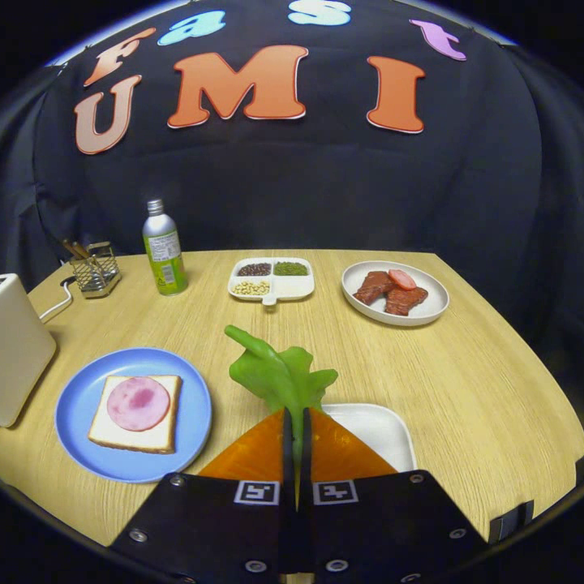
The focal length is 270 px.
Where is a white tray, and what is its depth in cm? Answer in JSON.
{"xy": [289, 286], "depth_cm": 48.4}
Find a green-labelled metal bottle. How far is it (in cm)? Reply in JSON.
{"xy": [159, 225], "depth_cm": 39.9}
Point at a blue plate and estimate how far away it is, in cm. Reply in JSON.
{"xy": [119, 465], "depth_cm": 17.0}
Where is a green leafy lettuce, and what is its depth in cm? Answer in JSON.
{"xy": [271, 371], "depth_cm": 17.0}
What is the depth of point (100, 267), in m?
0.44
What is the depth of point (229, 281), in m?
0.49
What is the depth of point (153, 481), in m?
0.16
